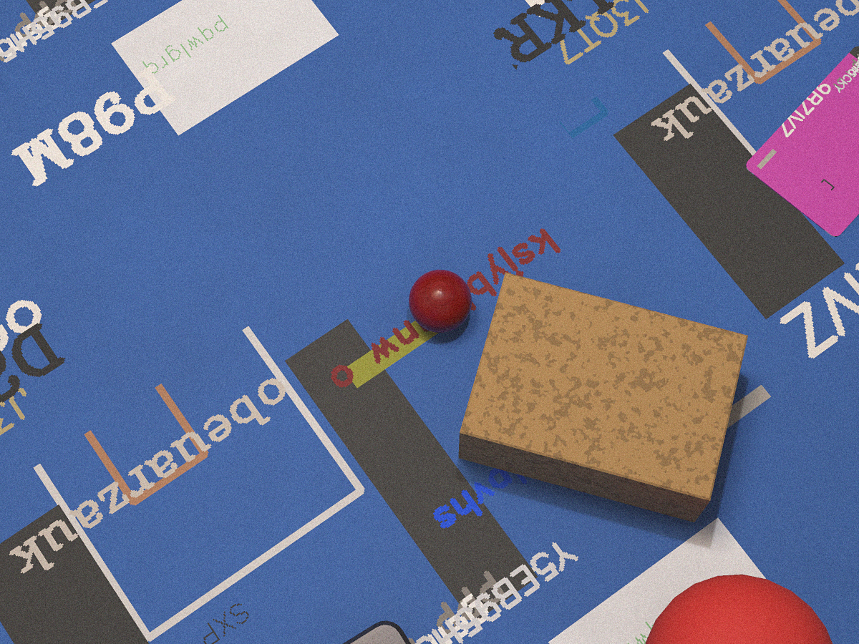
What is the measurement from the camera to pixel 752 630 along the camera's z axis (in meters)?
0.596

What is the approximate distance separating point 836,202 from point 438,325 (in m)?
0.195

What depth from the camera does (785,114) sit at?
0.742m

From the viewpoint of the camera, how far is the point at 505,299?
0.666 meters

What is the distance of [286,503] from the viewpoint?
683mm

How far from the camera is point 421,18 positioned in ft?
2.492

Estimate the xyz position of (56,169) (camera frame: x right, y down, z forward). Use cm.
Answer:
(-17.3, -7.1, 73.5)

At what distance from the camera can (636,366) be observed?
65.6 cm

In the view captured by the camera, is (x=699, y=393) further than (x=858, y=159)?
No

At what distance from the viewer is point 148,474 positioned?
68.7 cm

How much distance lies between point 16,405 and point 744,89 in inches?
14.34

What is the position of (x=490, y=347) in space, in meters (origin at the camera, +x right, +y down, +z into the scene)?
(0.025, 0.011, 0.659)

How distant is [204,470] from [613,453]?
178 millimetres

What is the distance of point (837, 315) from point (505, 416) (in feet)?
0.550

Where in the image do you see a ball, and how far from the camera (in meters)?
[440, 300], 0.684 meters

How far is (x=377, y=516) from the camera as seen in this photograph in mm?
681

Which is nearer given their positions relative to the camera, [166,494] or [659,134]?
[166,494]
